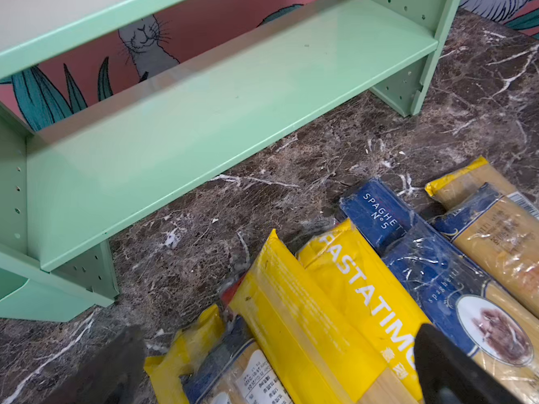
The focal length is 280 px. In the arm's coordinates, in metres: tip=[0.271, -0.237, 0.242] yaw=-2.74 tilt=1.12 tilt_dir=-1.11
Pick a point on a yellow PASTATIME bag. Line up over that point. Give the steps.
Yellow PASTATIME bag: pixel (327, 364)
Where the gripper would land: (301, 378)
Error right in the picture ≈ 0.022 m
Error up in the picture ≈ 0.007 m
Picture right, in the arm's axes = (cos(yaw), sin(yaw)) = (cos(-2.74), sin(-2.74)) = (-0.920, -0.391)
Picture up, in the arm's axes = (-sin(yaw), cos(yaw)) = (0.391, -0.920)
Move = error right × picture right + error up × picture up = 0.022 × (-0.920, -0.391) + 0.007 × (0.391, -0.920) = (-0.018, -0.015) m
Goal = tip + move = (0.271, -0.237) + (-0.018, -0.015) = (0.253, -0.252) m
Length of the move = √((-0.018)² + (-0.015)²) = 0.023 m
Lined up before the move (within 0.02 m)? 0.023 ≥ 0.02, so no
